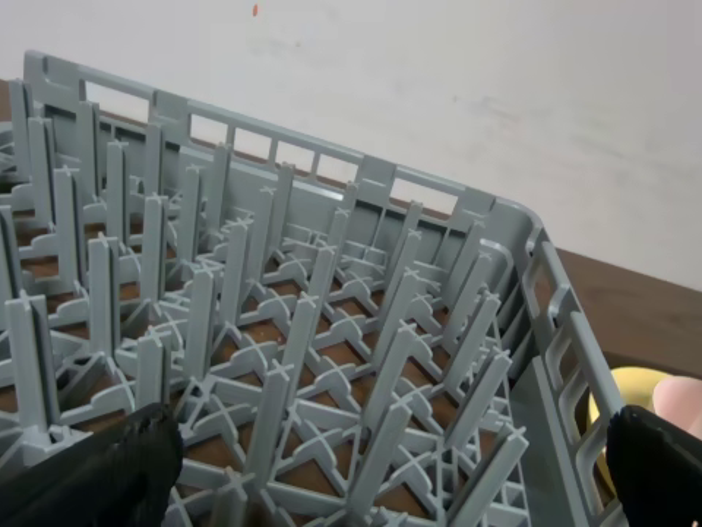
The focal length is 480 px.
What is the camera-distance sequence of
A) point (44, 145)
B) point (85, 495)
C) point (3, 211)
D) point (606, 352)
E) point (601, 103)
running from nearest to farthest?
point (85, 495) < point (3, 211) < point (44, 145) < point (606, 352) < point (601, 103)

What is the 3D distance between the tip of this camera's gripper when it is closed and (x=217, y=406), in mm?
210

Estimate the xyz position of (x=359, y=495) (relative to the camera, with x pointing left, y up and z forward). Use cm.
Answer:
(-0.4, -11.8, 24.1)

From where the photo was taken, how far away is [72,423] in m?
0.258

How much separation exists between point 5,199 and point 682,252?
0.744 metres

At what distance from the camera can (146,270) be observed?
1.072 feet

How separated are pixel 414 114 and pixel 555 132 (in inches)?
6.63

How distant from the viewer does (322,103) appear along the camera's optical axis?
569 millimetres

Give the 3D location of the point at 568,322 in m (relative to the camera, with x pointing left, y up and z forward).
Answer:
(-0.141, -0.038, 0.297)

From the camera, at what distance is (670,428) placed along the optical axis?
0.076 metres

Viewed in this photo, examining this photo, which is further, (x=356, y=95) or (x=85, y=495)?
(x=356, y=95)

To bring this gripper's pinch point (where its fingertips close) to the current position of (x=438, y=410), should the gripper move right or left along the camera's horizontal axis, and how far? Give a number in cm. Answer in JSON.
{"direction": "right", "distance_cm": 5.6}

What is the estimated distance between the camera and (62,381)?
276 mm

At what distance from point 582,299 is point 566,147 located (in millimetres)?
186

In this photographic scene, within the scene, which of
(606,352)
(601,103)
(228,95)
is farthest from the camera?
(228,95)

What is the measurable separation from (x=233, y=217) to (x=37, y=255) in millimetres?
156

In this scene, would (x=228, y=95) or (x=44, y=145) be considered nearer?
(x=44, y=145)

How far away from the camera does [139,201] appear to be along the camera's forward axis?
0.429 meters

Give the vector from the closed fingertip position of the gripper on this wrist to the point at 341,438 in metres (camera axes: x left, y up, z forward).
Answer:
(0.012, -0.070, 0.189)

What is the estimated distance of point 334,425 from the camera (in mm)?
296

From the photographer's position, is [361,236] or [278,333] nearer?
[278,333]

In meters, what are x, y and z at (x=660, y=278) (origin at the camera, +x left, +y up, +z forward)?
(-0.429, -0.021, 0.622)

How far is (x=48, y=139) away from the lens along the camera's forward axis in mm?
361

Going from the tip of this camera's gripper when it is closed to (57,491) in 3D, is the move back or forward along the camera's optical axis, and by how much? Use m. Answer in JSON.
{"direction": "back", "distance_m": 0.029}

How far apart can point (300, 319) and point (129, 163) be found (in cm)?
29.7

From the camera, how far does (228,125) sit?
0.432 m

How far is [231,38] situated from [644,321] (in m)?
0.562
